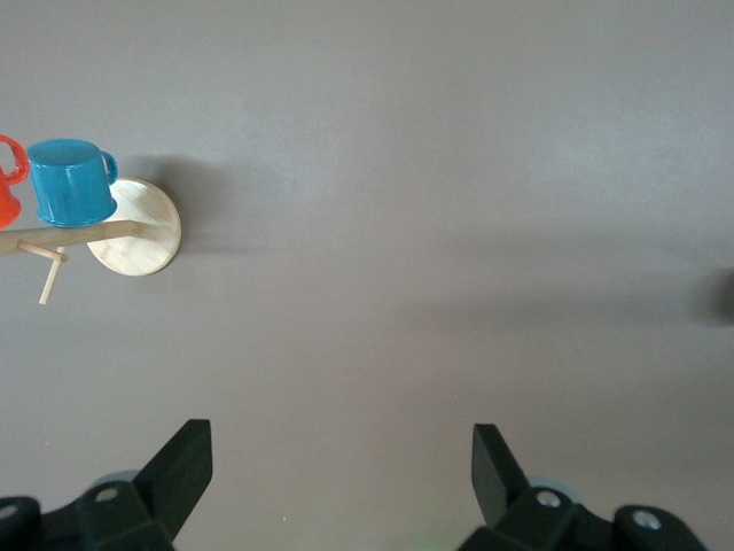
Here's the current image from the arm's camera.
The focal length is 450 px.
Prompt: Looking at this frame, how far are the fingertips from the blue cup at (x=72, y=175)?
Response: 42.5 centimetres

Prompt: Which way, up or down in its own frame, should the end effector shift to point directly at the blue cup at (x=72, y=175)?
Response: up

